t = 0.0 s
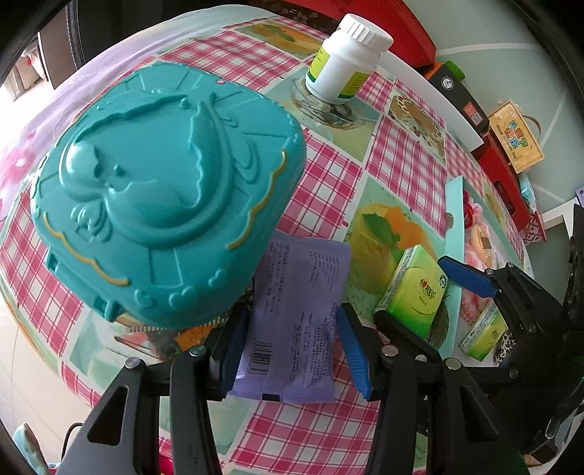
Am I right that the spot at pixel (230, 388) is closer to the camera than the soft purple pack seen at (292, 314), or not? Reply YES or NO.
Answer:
YES
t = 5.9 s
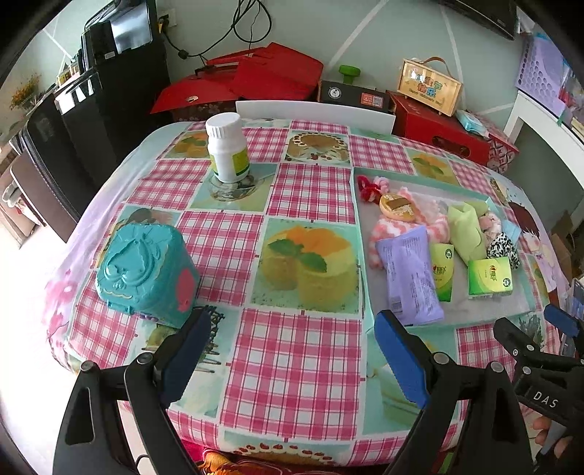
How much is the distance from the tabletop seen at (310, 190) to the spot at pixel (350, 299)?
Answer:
169 millimetres
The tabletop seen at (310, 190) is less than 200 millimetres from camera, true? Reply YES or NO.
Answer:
NO
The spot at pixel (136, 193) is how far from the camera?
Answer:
312 millimetres
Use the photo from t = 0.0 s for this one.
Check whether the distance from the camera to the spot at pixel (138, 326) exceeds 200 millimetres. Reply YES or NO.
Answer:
NO
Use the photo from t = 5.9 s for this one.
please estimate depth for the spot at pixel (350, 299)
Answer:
228 millimetres
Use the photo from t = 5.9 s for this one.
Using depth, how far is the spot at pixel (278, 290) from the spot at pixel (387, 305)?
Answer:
117 millimetres
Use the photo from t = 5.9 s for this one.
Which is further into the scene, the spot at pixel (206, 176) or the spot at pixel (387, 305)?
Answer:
the spot at pixel (206, 176)
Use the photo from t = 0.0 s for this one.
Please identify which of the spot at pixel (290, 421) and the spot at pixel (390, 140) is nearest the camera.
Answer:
the spot at pixel (290, 421)
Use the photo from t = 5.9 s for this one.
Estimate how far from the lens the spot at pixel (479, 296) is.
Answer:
214 millimetres
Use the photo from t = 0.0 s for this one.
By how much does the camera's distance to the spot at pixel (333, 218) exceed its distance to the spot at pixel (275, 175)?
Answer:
104 millimetres
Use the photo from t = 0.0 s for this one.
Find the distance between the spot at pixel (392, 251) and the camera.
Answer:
171 millimetres
